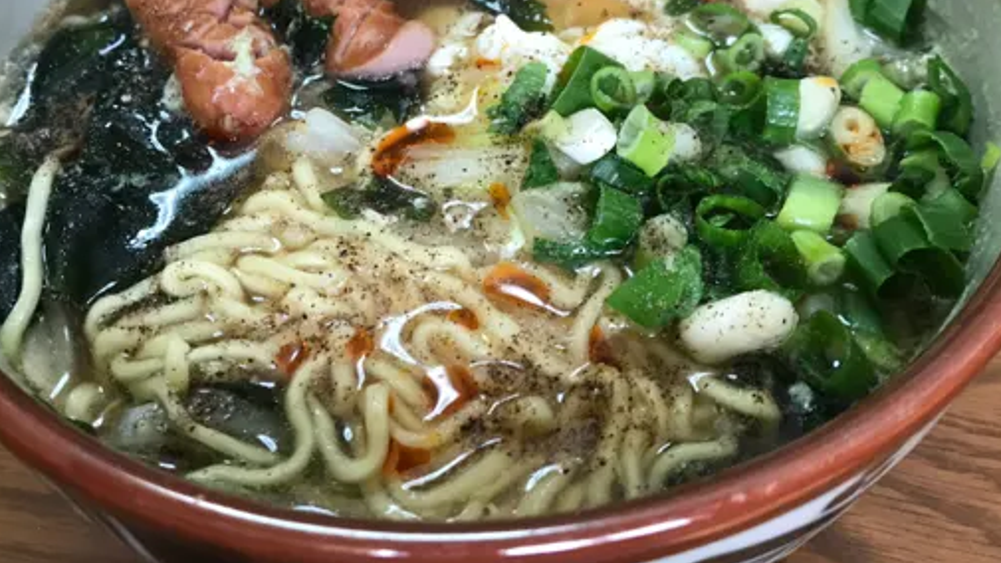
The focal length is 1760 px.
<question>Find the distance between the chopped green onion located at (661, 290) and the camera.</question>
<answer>approx. 30.7 cm</answer>
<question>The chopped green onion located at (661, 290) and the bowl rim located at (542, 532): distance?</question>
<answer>approx. 7.6 cm</answer>
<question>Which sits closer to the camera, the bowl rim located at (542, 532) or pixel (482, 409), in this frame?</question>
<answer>the bowl rim located at (542, 532)</answer>
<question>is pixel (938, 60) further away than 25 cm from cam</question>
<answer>yes</answer>
